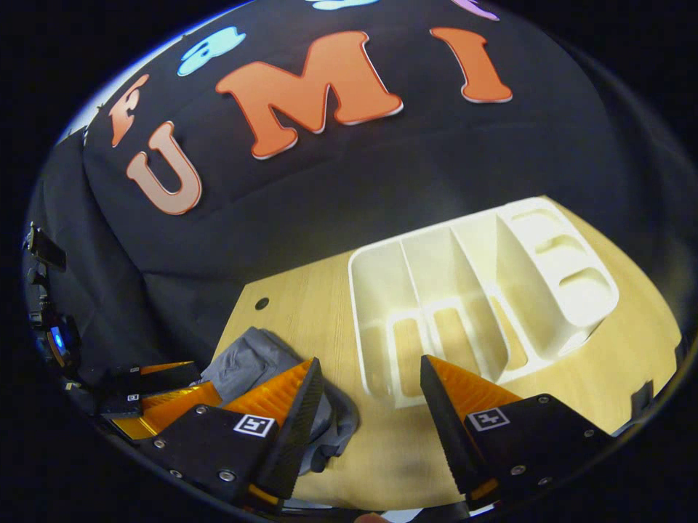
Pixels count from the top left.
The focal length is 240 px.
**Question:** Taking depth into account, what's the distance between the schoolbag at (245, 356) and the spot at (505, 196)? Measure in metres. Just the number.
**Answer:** 0.828

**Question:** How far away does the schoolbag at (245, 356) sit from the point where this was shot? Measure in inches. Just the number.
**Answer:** 16.9

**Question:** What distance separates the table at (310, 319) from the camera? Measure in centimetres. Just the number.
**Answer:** 54.4

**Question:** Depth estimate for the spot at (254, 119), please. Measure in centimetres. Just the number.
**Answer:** 39.9

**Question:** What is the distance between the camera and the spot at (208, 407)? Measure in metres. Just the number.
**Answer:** 0.066

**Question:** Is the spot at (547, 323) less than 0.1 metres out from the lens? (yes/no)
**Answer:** no

